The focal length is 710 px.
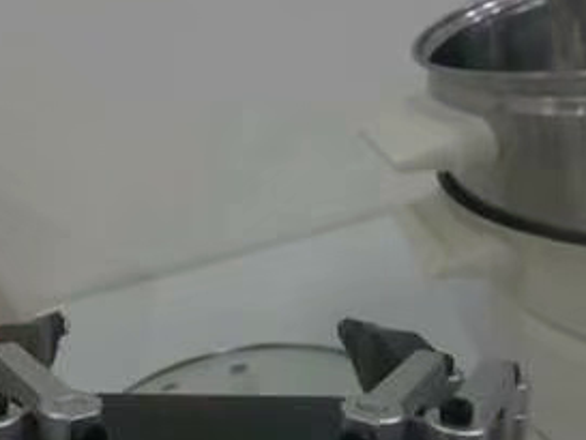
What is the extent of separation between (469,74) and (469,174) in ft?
0.17

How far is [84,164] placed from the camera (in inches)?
27.85

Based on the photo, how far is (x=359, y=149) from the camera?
0.73 metres

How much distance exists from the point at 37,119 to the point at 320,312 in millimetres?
340

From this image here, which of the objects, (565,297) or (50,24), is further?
(50,24)

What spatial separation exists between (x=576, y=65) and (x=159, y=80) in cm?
37.3

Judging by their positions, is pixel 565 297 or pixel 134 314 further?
pixel 134 314

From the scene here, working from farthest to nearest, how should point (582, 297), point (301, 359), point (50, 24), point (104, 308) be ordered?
point (104, 308)
point (50, 24)
point (301, 359)
point (582, 297)

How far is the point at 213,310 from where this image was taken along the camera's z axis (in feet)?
2.17

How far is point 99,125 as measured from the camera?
696mm

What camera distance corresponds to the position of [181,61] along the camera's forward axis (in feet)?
2.24

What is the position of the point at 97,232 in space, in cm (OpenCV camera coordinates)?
(-20.9, 1.4, 73.4)

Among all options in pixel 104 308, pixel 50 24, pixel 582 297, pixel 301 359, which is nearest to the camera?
pixel 582 297

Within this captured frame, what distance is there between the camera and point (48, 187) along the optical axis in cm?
71.2

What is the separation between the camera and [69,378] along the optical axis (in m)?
0.61

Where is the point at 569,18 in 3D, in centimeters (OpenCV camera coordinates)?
(18.2, -13.6, 49.5)

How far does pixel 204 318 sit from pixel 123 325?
8.6cm

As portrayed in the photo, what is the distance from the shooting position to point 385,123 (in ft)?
1.25

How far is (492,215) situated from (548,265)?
0.107 ft

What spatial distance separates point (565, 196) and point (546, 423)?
155 millimetres

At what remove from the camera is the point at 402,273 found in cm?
63.8

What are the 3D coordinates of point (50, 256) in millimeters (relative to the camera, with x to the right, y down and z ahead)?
(-262, 40, 738)
